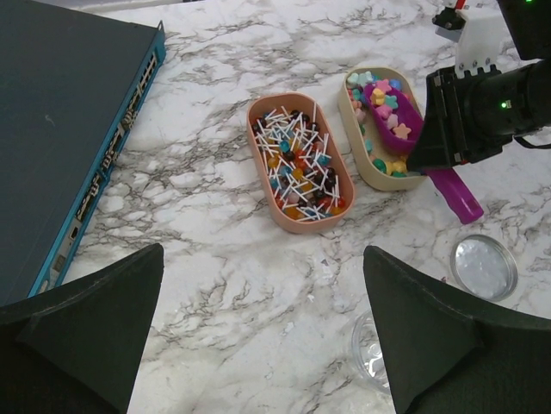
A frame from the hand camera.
which is nearer, the spot at pixel x=455, y=209 or the spot at pixel x=272, y=111
Answer:
The spot at pixel x=455, y=209
Depth estimate for the spot at pixel x=437, y=241, please.
Answer:
44.1 cm
Which is the more faraway one, the spot at pixel x=89, y=204 or the spot at pixel x=508, y=202?
Answer:
The spot at pixel x=508, y=202
What's the camera depth reading for the spot at pixel x=473, y=28?
Answer:
31.8 cm
depth of the spot at pixel x=457, y=203
Answer:
38.5 cm
Please determine how far apart the spot at pixel x=272, y=111 and the spot at pixel x=437, y=241 are.
Answer:
28.2 cm
